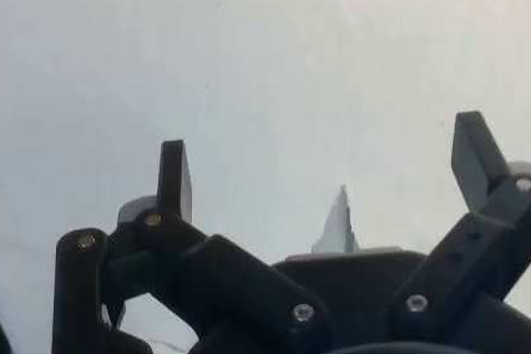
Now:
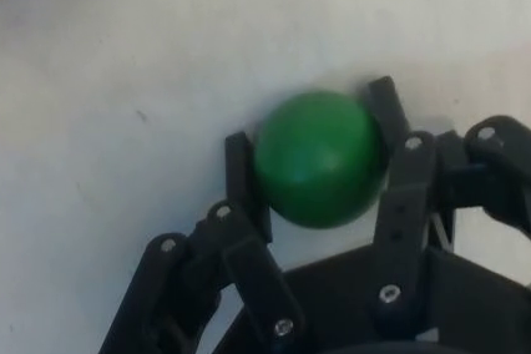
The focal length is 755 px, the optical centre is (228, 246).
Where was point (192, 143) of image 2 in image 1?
out of view
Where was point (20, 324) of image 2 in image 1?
out of view
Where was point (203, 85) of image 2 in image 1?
out of view
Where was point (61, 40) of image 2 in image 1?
out of view
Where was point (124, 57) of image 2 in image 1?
out of view
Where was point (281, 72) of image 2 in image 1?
out of view
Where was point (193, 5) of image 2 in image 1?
out of view
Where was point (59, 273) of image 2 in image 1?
out of view
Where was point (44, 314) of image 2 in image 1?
out of view
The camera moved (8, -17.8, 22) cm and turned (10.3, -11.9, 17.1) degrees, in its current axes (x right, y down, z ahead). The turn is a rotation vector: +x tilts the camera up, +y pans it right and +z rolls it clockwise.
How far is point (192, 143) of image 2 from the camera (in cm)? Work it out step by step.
In image 1: out of view, so can't triangulate
Depth ~ 25.7 cm
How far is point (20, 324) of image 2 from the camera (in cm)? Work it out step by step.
In image 1: out of view, so can't triangulate
Depth ~ 30.3 cm
